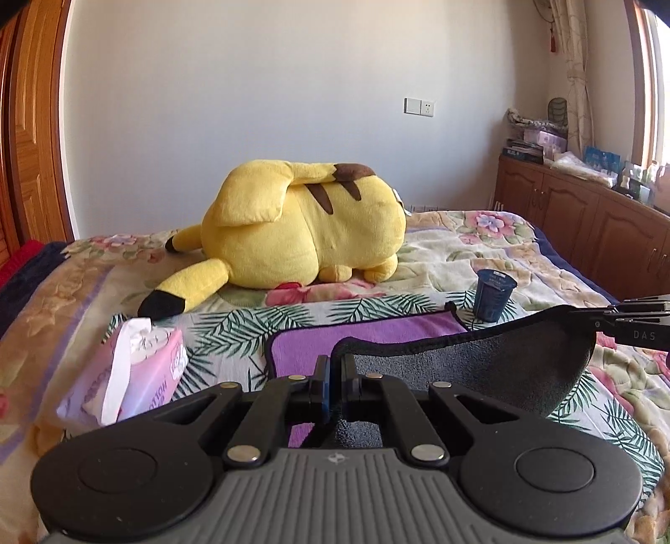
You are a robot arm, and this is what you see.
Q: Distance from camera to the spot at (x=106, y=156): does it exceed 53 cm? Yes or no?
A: yes
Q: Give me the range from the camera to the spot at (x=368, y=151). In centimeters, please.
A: 144.8
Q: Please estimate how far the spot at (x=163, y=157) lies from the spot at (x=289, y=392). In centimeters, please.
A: 156.2
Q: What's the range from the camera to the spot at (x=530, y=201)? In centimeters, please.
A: 140.0
